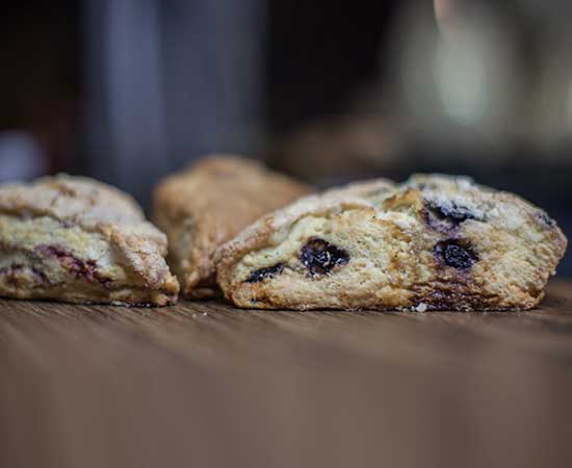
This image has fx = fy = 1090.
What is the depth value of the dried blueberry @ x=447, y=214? Roughly 11.3 inches.
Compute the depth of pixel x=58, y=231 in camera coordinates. Roughly 11.7 inches.
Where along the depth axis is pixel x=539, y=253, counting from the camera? Roughly 11.3 inches.
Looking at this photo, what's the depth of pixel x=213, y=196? Roughly 13.1 inches.
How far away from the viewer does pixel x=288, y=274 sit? Roughly 11.4 inches.
